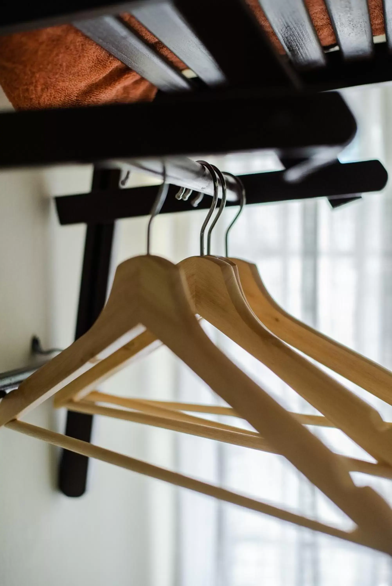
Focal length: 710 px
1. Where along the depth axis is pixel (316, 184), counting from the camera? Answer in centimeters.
About 96.8 centimeters.
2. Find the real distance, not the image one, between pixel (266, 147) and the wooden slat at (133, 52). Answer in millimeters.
I'd say 314 millimeters.
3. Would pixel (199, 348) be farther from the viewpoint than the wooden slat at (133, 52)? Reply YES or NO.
NO
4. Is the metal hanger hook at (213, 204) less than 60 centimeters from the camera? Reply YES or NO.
NO
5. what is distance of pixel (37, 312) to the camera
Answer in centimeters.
I'd estimate 108.4 centimeters.
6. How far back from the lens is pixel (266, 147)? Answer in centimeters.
It's 51.7 centimeters away.
